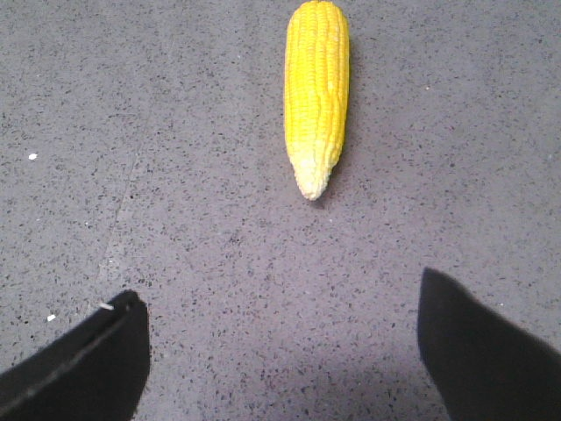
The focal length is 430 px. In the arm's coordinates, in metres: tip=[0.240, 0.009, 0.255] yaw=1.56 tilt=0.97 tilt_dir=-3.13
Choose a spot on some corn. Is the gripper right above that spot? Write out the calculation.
Corn: pixel (316, 59)
Spot straight below the gripper: (299, 412)
Error right in the picture ≈ 0.023 m
Error up in the picture ≈ 0.228 m
Picture right, in the arm's axes = (cos(yaw), sin(yaw)) = (cos(1.56), sin(1.56)) = (0.011, 1.000)
Picture up, in the arm's axes = (-sin(yaw), cos(yaw)) = (-1.000, 0.011)
Move = error right × picture right + error up × picture up = 0.023 × (0.011, 1.000) + 0.228 × (-1.000, 0.011) = (-0.228, 0.026) m
Goal = tip + move = (0.240, 0.009) + (-0.228, 0.026) = (0.012, 0.035) m
Distance to move = √((-0.228)² + 0.026²) = 0.229 m
Lined up (within 0.02 m)? 0.229 ≥ 0.02, so no
